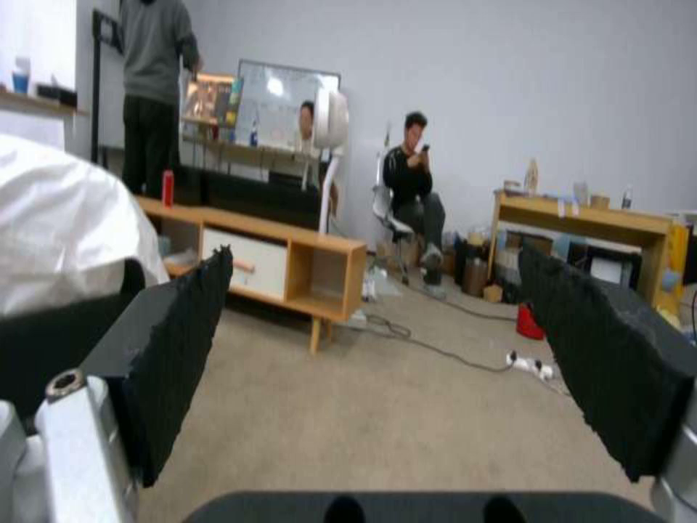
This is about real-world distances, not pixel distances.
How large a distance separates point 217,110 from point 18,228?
103.72 inches

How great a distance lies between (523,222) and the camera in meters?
3.559

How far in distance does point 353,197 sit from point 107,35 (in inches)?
110.25

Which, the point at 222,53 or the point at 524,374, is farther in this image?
the point at 222,53

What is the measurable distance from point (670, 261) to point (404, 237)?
276.9cm

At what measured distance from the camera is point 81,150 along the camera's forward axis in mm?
3201

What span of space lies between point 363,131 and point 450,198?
4.009ft

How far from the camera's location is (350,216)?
14.486 ft

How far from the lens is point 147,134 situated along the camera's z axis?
2.354 m

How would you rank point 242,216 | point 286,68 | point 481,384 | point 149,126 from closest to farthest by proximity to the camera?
point 481,384 → point 242,216 → point 149,126 → point 286,68

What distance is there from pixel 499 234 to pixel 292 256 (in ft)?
8.438

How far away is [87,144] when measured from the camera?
128.39 inches

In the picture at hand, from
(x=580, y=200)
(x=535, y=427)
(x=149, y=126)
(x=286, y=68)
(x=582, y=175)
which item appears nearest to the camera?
(x=535, y=427)

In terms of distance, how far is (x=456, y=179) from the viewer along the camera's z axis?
4071mm

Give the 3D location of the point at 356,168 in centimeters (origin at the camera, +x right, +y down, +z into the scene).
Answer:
(8.9, -86.3, 438.9)

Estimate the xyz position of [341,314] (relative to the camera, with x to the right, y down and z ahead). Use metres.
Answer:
(-0.035, 0.173, 1.536)

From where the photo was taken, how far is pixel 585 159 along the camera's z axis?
3.709 meters

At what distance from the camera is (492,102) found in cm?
394.1

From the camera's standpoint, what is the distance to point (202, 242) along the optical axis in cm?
167.4

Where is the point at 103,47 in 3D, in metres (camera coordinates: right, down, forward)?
(-2.347, -1.530, 3.347)

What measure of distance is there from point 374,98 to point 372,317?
276.8cm

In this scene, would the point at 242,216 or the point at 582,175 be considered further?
the point at 582,175

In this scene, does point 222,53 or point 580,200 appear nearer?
point 580,200
